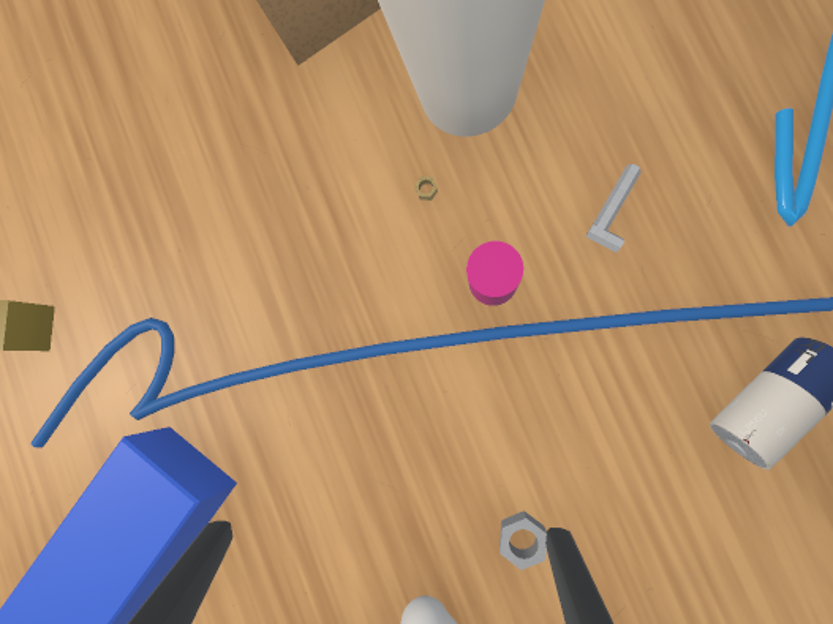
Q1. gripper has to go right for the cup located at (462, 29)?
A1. yep

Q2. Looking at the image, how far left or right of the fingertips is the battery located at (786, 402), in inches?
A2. 5.7 right

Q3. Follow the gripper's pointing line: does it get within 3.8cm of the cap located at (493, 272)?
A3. nope

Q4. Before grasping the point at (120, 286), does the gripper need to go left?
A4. yep

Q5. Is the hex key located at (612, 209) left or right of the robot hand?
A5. right

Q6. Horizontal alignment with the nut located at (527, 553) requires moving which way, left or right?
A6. right

